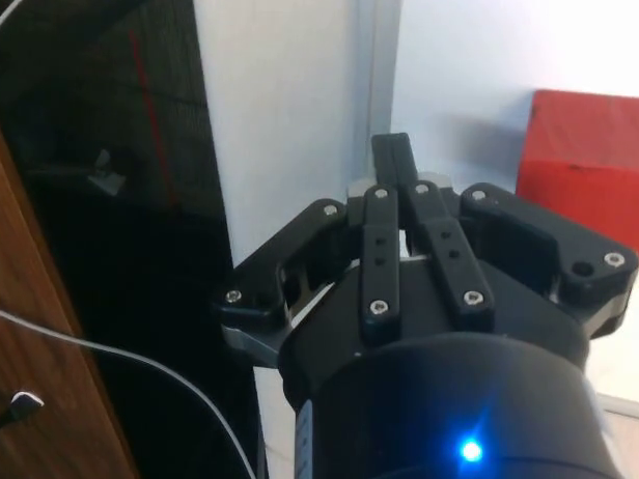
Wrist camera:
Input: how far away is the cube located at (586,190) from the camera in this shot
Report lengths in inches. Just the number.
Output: 8.8
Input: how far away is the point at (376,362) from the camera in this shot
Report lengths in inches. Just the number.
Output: 5.0
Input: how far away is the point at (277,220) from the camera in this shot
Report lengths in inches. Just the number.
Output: 14.5
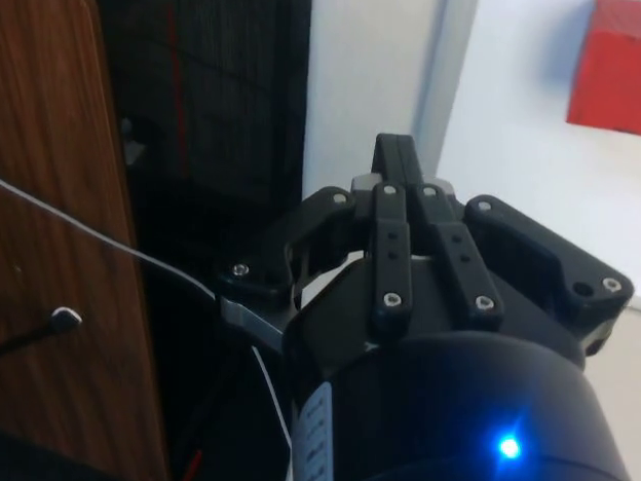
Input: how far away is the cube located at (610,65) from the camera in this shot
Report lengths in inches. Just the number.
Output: 11.8
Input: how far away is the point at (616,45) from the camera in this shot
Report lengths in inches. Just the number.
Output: 11.5
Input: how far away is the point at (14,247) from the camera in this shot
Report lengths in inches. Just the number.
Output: 28.7
